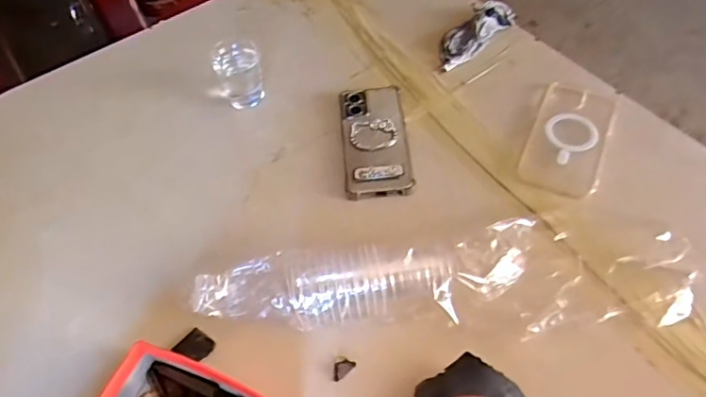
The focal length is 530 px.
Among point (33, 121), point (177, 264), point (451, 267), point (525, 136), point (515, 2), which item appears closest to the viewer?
point (451, 267)

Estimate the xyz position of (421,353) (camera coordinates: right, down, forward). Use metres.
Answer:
(0.062, 0.139, 0.480)

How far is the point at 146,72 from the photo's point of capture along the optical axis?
0.729 meters

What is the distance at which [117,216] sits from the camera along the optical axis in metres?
0.585

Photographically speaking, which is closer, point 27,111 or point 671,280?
point 671,280

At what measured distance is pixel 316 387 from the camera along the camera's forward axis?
1.537 feet

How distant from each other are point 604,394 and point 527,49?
44.8 centimetres

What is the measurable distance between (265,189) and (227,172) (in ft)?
0.181

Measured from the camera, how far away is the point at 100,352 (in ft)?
1.628

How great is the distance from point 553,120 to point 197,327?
1.473ft

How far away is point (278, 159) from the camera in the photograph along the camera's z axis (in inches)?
24.61

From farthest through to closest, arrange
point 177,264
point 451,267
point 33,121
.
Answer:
point 33,121 > point 177,264 > point 451,267

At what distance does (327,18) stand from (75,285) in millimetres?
484

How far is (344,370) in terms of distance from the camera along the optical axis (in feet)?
1.555

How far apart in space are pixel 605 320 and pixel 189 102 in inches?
21.32

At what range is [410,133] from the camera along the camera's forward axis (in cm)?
62.1

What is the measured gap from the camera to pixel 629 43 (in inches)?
63.26

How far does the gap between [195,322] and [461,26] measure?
500mm

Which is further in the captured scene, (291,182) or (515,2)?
(515,2)

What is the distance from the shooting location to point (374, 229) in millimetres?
561

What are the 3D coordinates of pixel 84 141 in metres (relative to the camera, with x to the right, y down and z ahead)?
(-0.336, -0.071, 0.667)

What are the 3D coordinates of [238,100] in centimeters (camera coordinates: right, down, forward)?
(-14.6, -12.5, 68.1)

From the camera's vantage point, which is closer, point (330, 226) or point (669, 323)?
point (669, 323)
